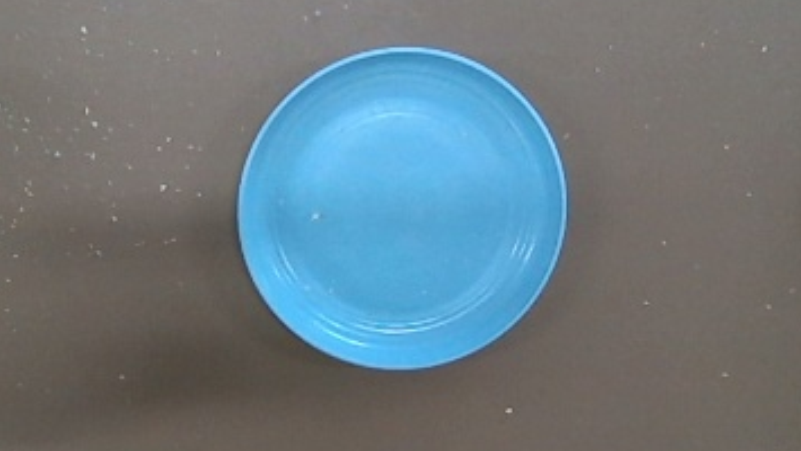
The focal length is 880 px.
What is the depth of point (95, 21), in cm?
51.9
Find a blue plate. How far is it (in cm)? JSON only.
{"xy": [402, 188], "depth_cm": 54.0}
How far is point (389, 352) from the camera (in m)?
0.55
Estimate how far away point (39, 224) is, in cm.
54.3
